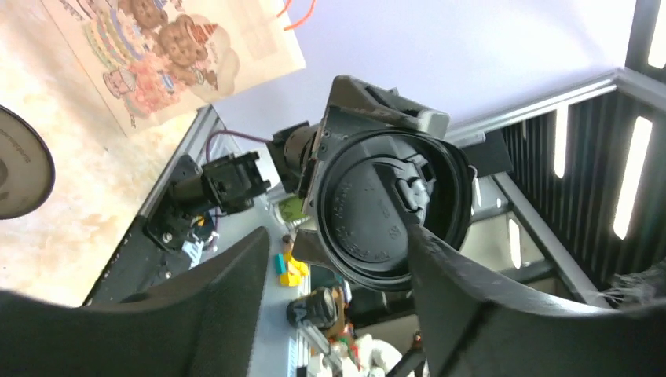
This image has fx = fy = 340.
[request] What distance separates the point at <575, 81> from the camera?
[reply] Looks like 78.2 centimeters.
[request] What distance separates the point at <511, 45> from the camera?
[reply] Looks like 73.4 centimeters.
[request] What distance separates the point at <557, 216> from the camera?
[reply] Looks like 407.6 centimeters.
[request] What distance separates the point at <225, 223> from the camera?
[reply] Looks like 67.5 centimeters.
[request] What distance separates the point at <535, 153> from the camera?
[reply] Looks like 421.3 centimeters.
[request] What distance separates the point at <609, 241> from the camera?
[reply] Looks like 327.9 centimeters.
